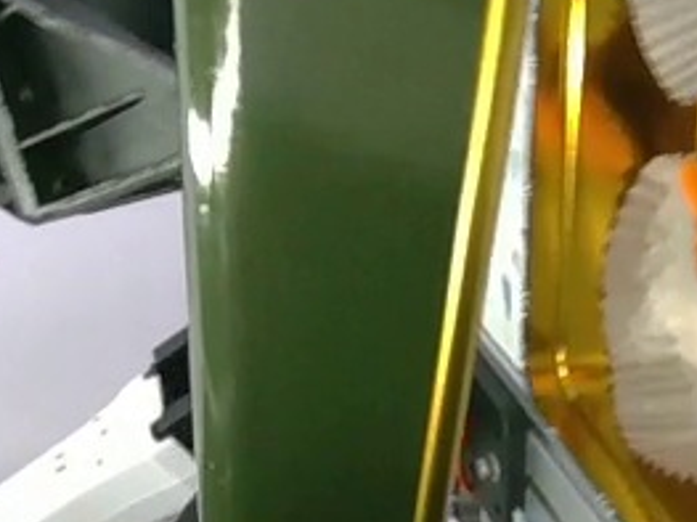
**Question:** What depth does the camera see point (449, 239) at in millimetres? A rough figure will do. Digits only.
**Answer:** 55

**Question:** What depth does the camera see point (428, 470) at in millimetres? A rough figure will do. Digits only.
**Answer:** 60

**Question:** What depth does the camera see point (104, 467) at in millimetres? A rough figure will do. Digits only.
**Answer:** 517

